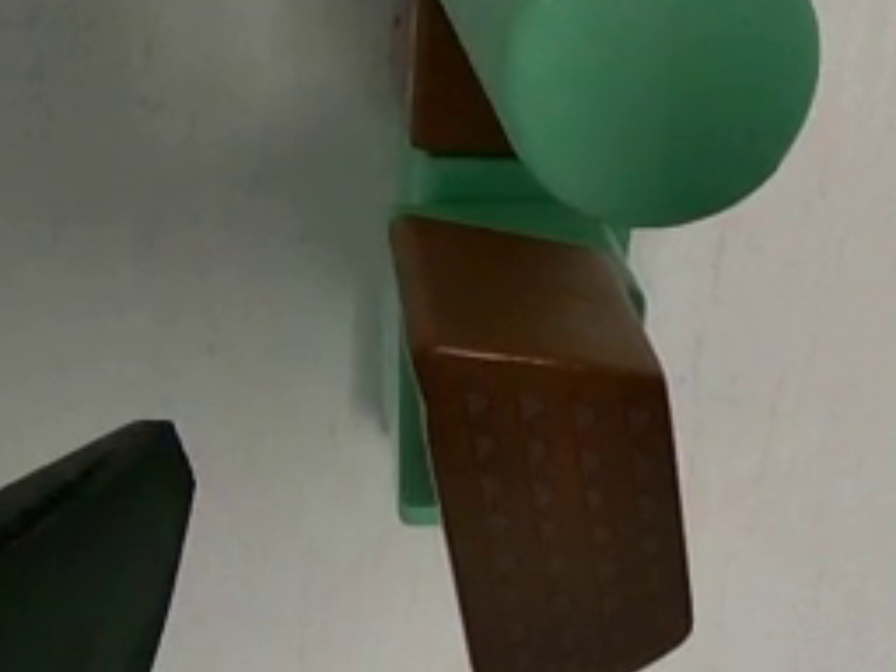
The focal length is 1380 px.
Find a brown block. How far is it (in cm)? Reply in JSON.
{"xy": [533, 362], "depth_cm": 13.0}
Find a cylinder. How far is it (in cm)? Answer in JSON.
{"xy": [635, 29], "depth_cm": 11.7}
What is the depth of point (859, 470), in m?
0.261
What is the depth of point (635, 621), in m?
0.146
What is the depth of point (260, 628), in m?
0.245
